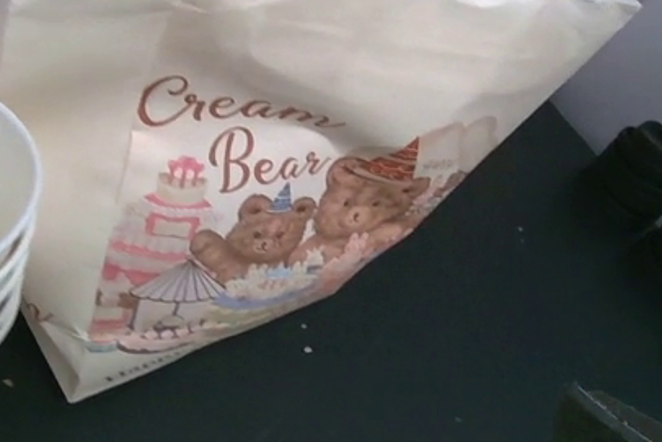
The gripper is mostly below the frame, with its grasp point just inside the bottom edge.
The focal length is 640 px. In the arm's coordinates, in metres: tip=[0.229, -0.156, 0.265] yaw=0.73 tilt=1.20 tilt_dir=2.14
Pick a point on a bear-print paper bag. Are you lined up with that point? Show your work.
Bear-print paper bag: at (251, 101)
Spot straight below the gripper: below the picture
Error right in the picture ≈ 0.021 m
Error up in the picture ≈ 0.156 m
Picture right, in the arm's axes = (cos(yaw), sin(yaw)) = (cos(0.73), sin(0.73)) = (0.745, 0.667)
Picture up, in the arm's axes = (-sin(yaw), cos(yaw)) = (-0.667, 0.745)
Move = error right · picture right + error up · picture up = 0.021 · (0.745, 0.667) + 0.156 · (-0.667, 0.745) = (-0.088, 0.130) m
Target = tip + move = (0.229, -0.156) + (-0.088, 0.130) = (0.141, -0.026) m
Length of the move = √((-0.088)² + 0.130²) = 0.157 m
Lined up (within 0.02 m)? 0.157 ≥ 0.02, so no
